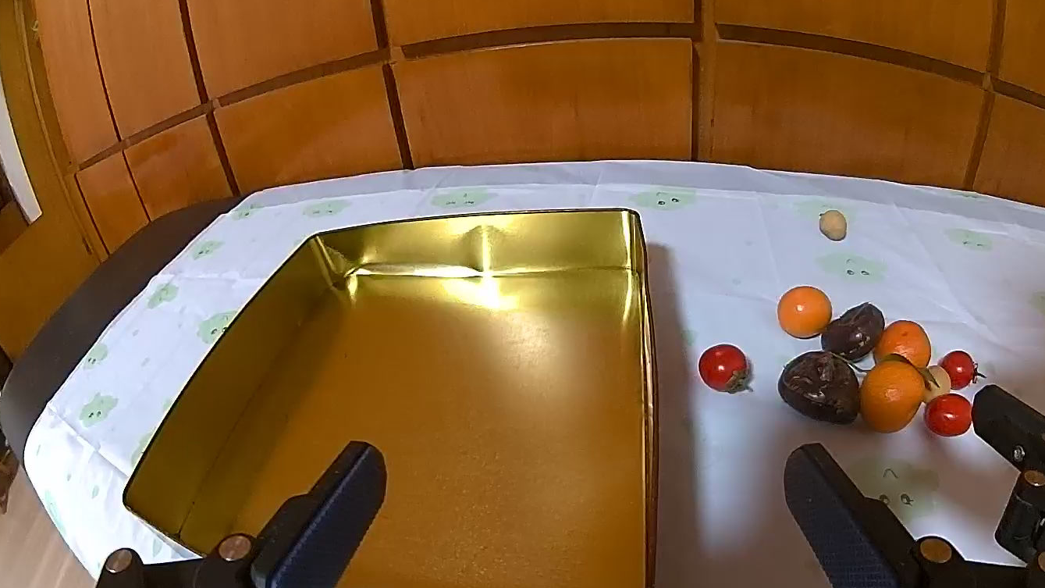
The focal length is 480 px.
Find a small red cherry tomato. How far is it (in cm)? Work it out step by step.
Location: (724, 366)
Opposite edges: (724, 343), (724, 391)
Apparent span = 391 - 343 = 48 px
Real span ≈ 2.7 cm
Distance from the camera = focal length · real span / apparent span = 480 · 2.7 / 48 = 27.0 cm
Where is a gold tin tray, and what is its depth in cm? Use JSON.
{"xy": [485, 349], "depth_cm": 30.8}
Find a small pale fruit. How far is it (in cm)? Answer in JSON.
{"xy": [832, 222], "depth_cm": 39.4}
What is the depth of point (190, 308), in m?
0.385
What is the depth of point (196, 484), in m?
0.211
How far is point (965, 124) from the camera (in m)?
0.437
